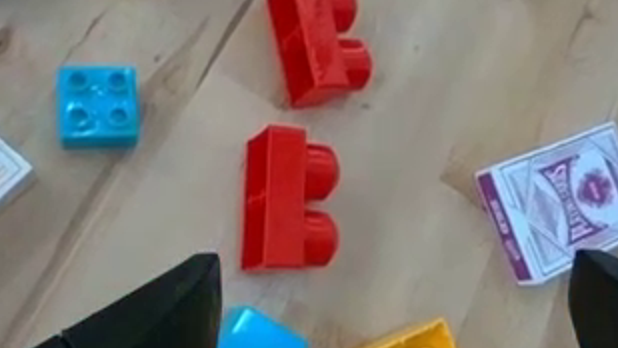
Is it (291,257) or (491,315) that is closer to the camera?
(291,257)

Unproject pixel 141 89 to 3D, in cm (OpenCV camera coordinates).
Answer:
(-7.9, -4.0, 30.9)

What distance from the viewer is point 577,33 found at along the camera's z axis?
15.58 inches

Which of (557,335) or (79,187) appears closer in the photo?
(79,187)

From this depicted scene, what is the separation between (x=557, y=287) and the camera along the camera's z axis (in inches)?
13.84

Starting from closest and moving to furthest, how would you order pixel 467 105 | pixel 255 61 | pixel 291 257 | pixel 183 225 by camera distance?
pixel 291 257
pixel 183 225
pixel 255 61
pixel 467 105

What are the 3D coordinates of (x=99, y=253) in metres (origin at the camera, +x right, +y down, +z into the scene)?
(-0.091, 0.034, 0.288)

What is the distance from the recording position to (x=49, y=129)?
29.3cm

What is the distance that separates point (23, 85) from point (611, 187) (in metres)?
0.307

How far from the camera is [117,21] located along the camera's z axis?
31.3cm

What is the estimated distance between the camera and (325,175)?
30.0 cm

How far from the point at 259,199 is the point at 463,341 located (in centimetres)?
13.1

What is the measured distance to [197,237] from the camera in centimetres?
30.2

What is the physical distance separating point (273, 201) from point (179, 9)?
113 millimetres

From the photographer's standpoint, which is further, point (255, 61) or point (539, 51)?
point (539, 51)

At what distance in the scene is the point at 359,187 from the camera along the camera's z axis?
13.02 inches

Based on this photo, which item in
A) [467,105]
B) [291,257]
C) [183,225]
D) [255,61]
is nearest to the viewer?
[291,257]

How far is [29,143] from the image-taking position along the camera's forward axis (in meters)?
0.290

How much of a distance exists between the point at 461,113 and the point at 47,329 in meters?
0.233

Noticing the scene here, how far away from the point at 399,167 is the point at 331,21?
8.4 centimetres

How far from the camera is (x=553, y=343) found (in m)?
0.344

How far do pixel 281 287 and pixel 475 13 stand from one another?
197 mm

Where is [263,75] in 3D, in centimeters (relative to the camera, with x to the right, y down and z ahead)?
(-2.3, -5.0, 32.9)
